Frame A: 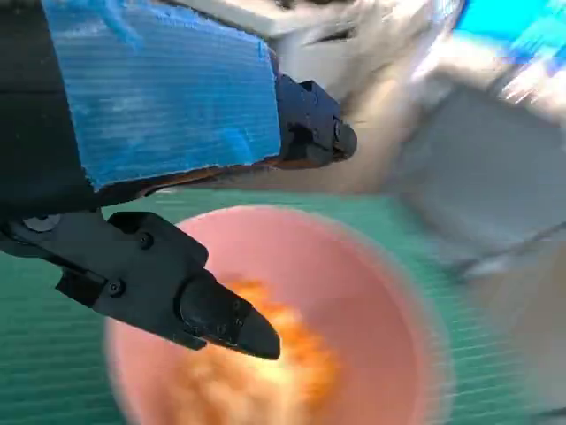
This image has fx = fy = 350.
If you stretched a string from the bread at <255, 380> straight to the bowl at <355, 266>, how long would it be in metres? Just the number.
0.117
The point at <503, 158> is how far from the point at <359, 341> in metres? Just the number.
0.825
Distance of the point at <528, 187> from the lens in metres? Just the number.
0.876
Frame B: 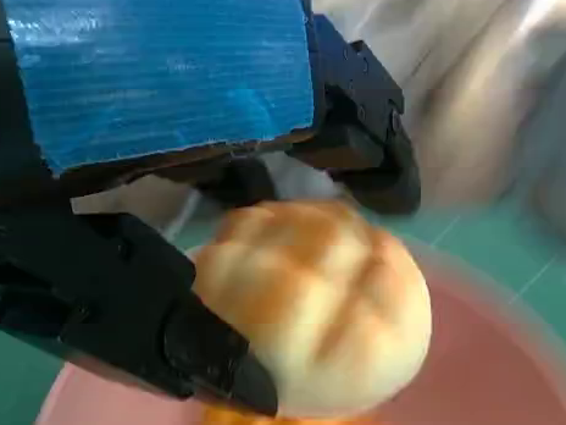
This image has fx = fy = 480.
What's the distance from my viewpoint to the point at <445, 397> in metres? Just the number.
0.232
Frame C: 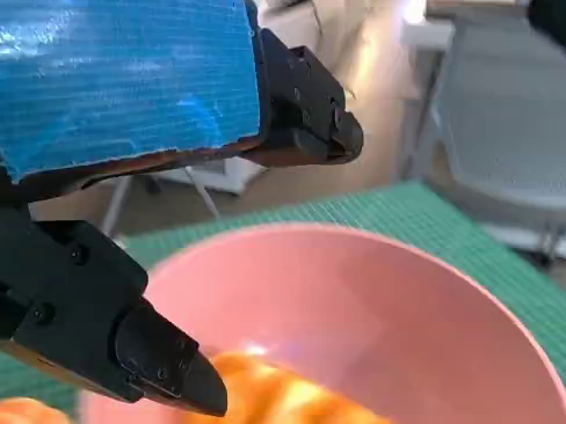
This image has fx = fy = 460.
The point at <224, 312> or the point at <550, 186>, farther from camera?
point at <550, 186>
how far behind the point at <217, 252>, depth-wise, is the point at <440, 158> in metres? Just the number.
0.772
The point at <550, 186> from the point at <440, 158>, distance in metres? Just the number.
0.224
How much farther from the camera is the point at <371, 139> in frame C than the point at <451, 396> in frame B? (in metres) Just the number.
1.762
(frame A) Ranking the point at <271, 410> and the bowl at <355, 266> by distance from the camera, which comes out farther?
bowl at <355, 266>
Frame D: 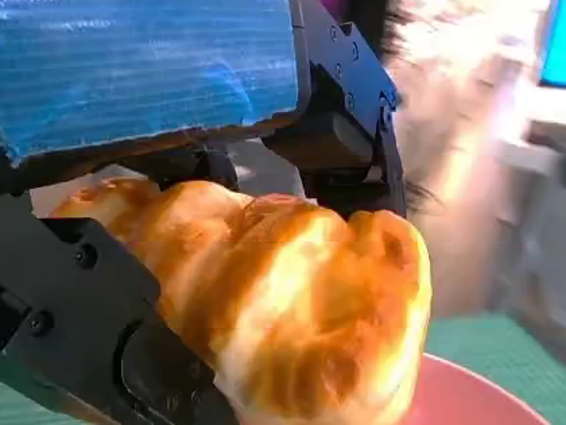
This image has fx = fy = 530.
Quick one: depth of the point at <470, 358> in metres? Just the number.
0.474
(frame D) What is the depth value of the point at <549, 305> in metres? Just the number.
1.022
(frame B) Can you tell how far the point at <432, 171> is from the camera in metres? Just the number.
1.713
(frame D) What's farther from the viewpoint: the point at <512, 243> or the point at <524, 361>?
point at <512, 243>
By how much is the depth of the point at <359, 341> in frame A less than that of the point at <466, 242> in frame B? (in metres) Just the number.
0.136
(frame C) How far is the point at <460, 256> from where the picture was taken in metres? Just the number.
0.405
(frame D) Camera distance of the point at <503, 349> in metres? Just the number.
0.490
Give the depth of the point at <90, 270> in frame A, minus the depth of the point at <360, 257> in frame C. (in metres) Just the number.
-0.202
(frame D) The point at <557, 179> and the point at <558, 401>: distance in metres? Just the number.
0.617
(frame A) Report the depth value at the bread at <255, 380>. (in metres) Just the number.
0.243
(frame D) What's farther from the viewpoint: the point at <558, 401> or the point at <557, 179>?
point at <557, 179>
